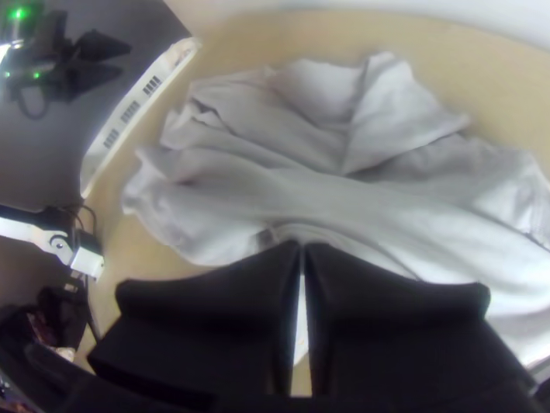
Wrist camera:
- what depth is pixel 465,244 at
- 5.2 in.
- How far into the scene is pixel 315,12, counting from the camera?
- 17.0 in.
- 10 in — is pixel 466,161 closer than that to the camera?
- Yes.
- What distance is there between pixel 90,279 and pixel 337,87?
- 22.6 in.
- Camera-to-pixel 337,87 range?
- 10.7 in.
- I want to know how far pixel 178,320 is from the camera.
- 1.7 in.
- What is the distance between the camera and pixel 513,286?
- 4.6 in.
- what is distance of pixel 90,279 to the camera
- 17.6 in.
